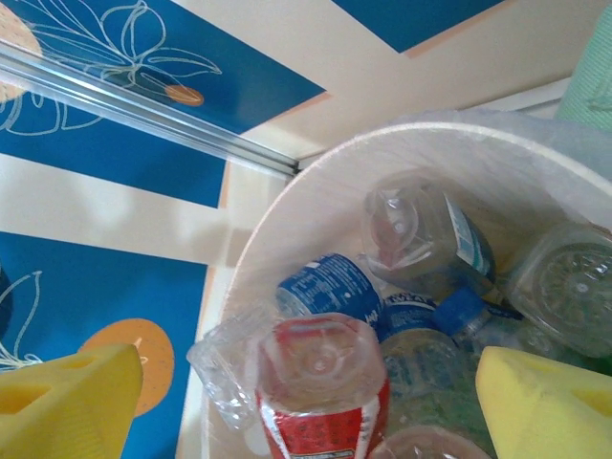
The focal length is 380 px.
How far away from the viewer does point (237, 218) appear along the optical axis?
0.749 metres

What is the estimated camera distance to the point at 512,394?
0.261 ft

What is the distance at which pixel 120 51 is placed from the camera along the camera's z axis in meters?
0.489

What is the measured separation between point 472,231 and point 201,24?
1.236 ft

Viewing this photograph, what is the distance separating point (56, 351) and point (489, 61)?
689mm

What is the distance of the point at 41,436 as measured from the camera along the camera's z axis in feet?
0.199

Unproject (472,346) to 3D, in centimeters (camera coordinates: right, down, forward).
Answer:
(9.8, 6.8, 21.7)

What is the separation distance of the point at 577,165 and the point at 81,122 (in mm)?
653

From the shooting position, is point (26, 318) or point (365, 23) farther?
point (26, 318)

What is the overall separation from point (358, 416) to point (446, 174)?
0.128 m

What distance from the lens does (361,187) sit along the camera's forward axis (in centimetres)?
23.2

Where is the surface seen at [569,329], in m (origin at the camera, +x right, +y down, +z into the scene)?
(0.138, 0.052, 0.193)

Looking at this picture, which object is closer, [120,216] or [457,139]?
[457,139]

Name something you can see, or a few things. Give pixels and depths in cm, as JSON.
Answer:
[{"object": "bin", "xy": [277, 201], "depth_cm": 23.9}]

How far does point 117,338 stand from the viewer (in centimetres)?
60.1

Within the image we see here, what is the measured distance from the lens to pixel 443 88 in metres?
0.473

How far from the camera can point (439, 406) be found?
198 mm

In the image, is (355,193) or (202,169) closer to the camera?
(355,193)
